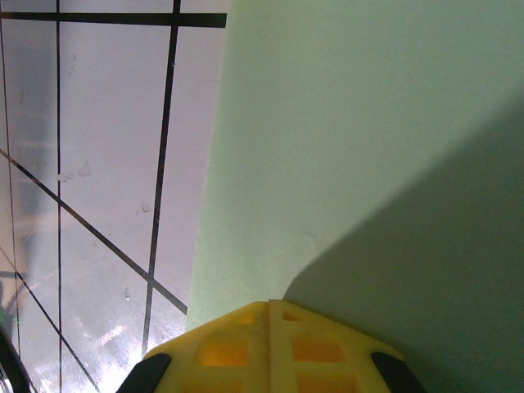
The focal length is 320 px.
### What lateral and vertical jog brings the TCP onto the line toward the flat sheet near [327, 123] in m?
0.014 m right, 0.054 m up.

### What is the remaining forward travel for the fingers to reach the flat sheet near [327, 123] in m?
About 0.008 m.

